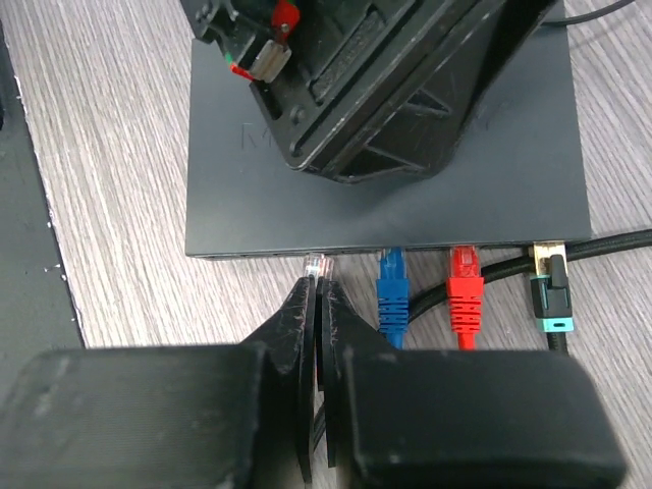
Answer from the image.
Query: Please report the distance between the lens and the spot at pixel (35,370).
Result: approximately 3.4 cm
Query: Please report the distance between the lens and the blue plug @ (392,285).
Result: approximately 15.9 cm
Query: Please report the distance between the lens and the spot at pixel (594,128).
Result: approximately 17.4 cm
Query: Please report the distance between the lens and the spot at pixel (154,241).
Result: approximately 19.4 cm
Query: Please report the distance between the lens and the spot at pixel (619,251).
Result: approximately 16.1 cm
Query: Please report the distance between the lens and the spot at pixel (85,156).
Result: approximately 20.6 cm
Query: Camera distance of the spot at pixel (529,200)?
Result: approximately 15.0 cm
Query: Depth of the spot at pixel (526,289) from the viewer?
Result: approximately 16.8 cm
